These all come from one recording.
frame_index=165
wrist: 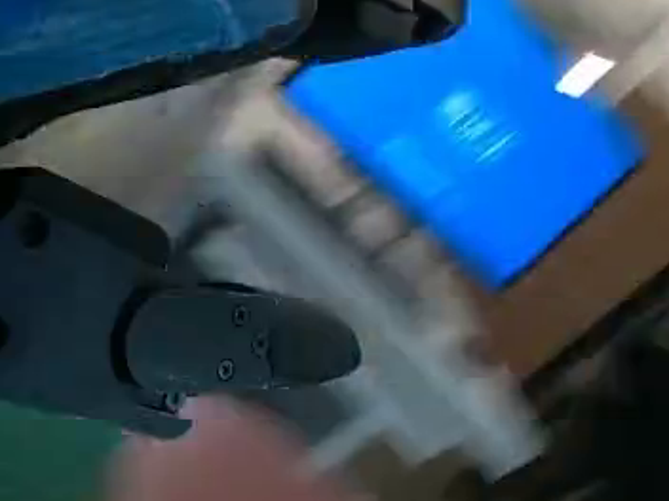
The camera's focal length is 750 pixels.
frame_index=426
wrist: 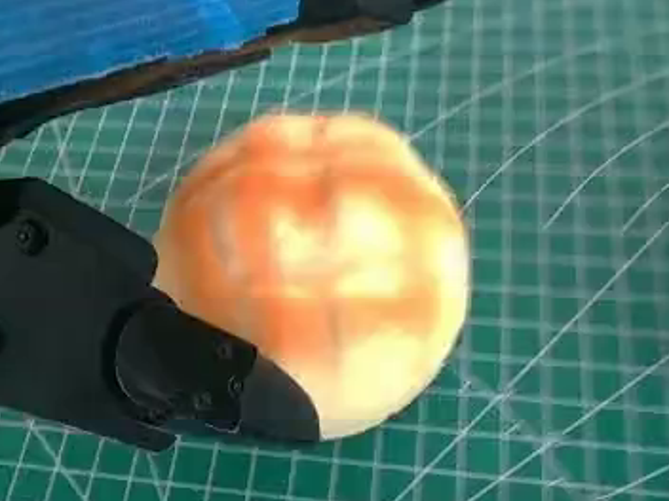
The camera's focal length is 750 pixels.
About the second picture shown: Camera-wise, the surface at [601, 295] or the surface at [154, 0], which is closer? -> The surface at [154, 0].
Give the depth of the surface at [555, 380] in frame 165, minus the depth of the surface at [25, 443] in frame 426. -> 11.5 feet.
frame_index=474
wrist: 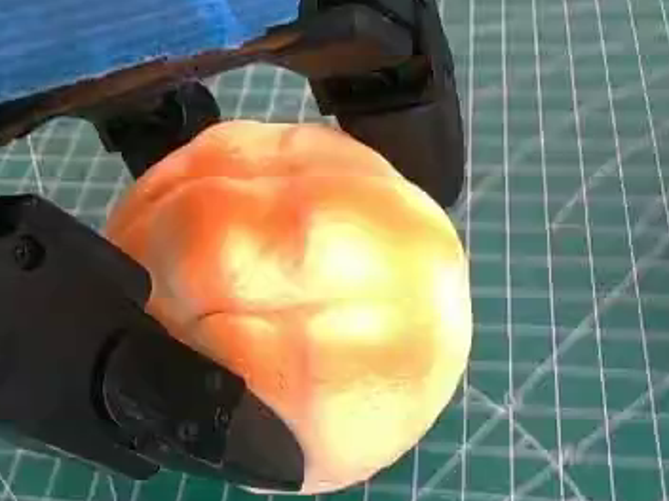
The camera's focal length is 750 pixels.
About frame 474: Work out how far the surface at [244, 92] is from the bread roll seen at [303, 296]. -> Roughly 0.4 feet.
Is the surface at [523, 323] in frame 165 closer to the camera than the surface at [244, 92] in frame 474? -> No.
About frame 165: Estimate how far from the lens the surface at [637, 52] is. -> Roughly 14.8 feet.
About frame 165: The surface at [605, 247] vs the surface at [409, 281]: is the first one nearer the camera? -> No.
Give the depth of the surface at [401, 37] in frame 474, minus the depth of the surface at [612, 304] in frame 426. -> -0.2 feet.
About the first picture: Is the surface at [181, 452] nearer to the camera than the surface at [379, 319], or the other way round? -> The surface at [181, 452].
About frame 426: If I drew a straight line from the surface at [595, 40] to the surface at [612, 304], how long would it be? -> Roughly 0.3 feet.
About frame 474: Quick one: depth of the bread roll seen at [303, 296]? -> Roughly 0.4 feet.
